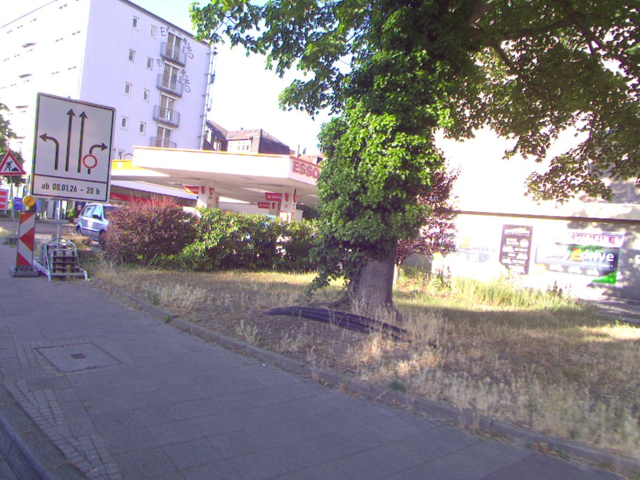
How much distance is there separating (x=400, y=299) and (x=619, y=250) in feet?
52.9

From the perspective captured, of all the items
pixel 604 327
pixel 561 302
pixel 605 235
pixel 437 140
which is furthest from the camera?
pixel 605 235

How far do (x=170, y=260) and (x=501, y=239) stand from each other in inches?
736

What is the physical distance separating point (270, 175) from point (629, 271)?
16461 millimetres

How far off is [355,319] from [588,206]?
65.6 feet

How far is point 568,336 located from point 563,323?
69.5 inches

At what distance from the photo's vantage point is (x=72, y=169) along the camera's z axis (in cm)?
936

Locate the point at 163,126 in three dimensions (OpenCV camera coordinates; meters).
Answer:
(-14.42, -10.02, 41.44)

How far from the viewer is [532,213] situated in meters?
22.8

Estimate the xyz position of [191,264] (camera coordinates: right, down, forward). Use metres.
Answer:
(-3.01, 0.55, 10.59)

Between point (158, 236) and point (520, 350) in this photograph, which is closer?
point (520, 350)

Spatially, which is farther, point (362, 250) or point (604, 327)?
point (604, 327)

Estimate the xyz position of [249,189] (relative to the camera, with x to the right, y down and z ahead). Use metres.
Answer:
(-4.09, -2.85, 26.53)

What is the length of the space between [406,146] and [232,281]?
5353mm

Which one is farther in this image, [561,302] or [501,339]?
[561,302]

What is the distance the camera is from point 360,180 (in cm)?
564

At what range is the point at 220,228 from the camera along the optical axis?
11.4 meters

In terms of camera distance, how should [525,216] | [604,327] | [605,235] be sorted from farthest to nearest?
[525,216], [605,235], [604,327]

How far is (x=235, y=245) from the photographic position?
11.7 meters

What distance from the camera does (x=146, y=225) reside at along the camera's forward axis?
10.5m

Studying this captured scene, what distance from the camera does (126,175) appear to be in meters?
27.5

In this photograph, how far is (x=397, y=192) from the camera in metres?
5.68

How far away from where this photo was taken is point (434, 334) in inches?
220
